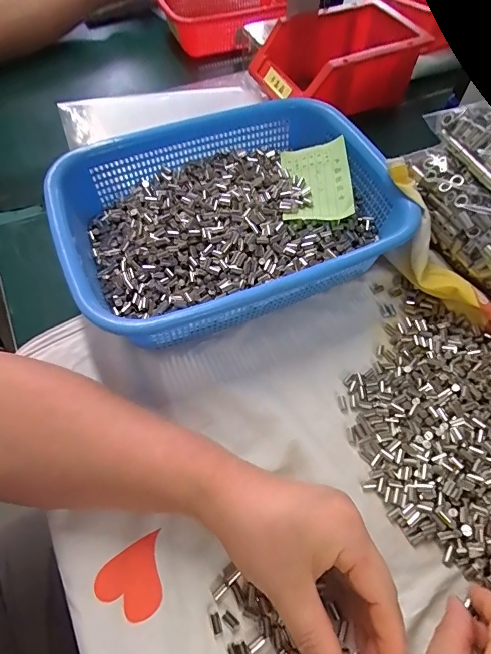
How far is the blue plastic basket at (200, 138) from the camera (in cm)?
35.2
